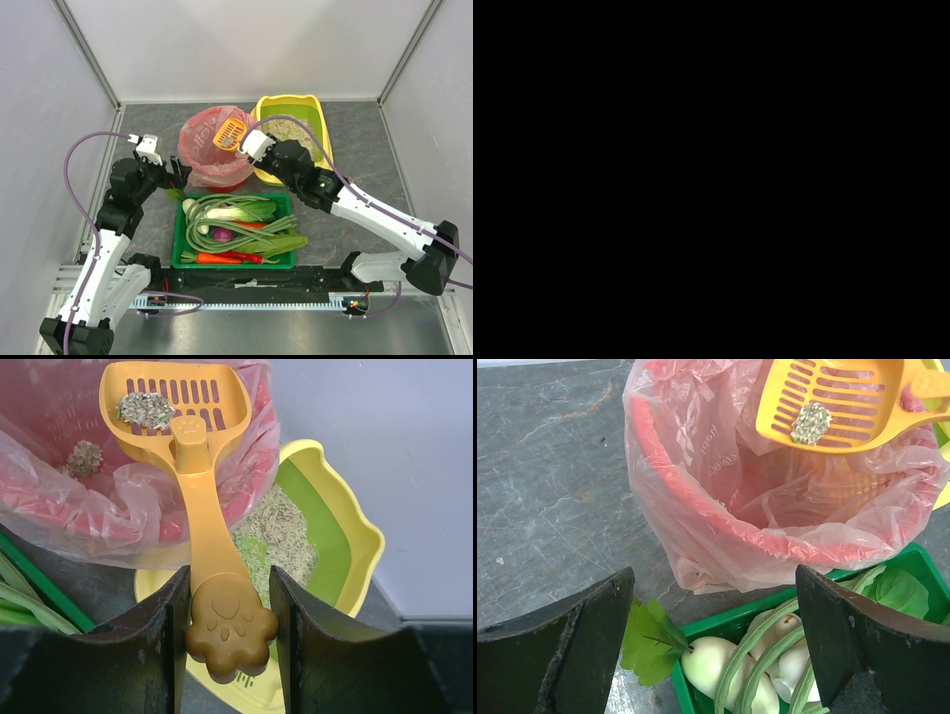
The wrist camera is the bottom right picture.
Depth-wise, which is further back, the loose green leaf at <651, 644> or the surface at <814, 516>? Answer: surface at <814, 516>
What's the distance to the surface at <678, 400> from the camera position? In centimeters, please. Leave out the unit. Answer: 25.8
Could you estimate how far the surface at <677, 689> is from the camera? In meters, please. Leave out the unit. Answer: 0.277
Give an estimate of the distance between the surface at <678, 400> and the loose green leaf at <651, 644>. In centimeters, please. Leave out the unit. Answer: 21.6
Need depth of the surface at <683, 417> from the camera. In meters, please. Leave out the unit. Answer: 0.271
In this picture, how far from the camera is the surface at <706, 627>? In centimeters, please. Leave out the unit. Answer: 30.3
